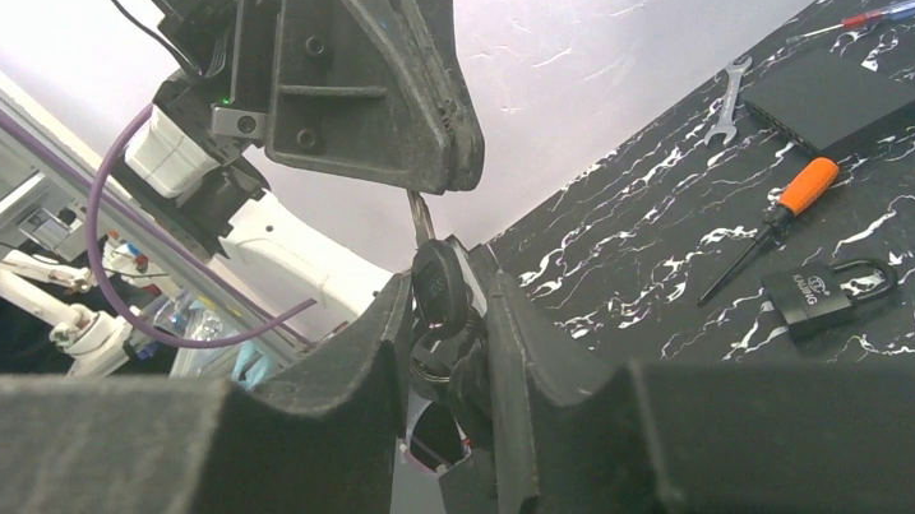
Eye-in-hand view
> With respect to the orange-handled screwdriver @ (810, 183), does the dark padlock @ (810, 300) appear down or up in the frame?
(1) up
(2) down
2
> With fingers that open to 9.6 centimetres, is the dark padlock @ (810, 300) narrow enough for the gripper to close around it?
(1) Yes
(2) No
1
